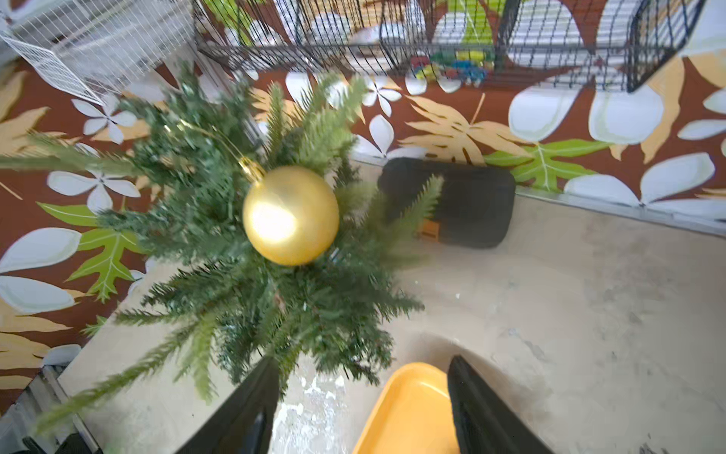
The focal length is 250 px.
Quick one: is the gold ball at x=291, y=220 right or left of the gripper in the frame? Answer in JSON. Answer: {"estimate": "left"}
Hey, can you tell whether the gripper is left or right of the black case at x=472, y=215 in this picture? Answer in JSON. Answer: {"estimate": "left"}
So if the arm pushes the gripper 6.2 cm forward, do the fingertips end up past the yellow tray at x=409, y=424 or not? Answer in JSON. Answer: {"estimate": false}
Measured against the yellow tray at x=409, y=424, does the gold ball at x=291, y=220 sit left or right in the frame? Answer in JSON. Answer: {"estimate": "left"}
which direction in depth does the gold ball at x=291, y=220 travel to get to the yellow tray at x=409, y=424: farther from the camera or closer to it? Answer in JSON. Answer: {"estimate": "farther"}
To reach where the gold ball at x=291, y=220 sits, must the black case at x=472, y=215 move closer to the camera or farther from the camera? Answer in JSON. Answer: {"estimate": "closer"}
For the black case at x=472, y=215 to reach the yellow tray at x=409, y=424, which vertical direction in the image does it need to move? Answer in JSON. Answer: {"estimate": "down"}
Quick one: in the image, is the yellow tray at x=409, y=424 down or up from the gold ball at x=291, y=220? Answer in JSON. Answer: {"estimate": "down"}
